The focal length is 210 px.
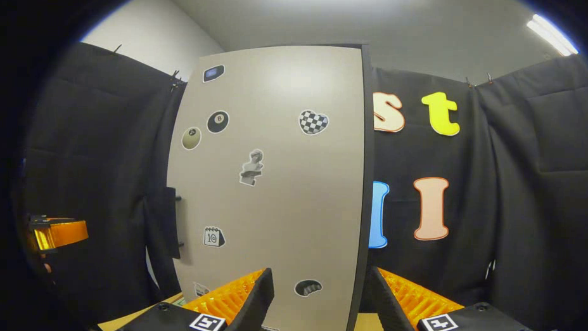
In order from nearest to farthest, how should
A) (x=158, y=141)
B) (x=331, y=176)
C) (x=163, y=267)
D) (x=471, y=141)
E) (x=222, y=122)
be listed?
(x=331, y=176), (x=222, y=122), (x=471, y=141), (x=163, y=267), (x=158, y=141)

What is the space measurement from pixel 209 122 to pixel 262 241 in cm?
28.1

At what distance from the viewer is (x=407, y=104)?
2.771 feet

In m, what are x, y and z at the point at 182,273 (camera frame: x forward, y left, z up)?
(0.348, 0.269, -0.264)

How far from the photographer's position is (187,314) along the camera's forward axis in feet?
0.20

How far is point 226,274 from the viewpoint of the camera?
1.066 ft

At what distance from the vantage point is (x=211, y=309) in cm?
7.7

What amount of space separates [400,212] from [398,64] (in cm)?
94.3

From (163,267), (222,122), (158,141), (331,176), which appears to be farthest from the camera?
(158,141)

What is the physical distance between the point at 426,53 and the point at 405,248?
1.33 m

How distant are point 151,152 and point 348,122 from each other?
1.21m

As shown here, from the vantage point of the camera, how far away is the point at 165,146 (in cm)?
102.4

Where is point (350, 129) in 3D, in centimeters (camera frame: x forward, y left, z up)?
(32.3, -9.3, 7.1)

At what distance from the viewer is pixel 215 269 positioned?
0.33m

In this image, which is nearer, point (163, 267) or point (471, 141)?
point (471, 141)

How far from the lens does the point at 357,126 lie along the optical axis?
1.052 feet

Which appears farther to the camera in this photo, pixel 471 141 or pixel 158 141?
pixel 158 141

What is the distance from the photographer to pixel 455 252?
60.5 cm

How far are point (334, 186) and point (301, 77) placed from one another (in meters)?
0.24

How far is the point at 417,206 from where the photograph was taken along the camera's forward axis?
731 millimetres

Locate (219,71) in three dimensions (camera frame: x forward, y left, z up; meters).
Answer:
(0.404, 0.180, 0.251)

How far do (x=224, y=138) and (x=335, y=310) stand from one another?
423mm

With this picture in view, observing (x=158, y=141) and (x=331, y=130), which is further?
(x=158, y=141)
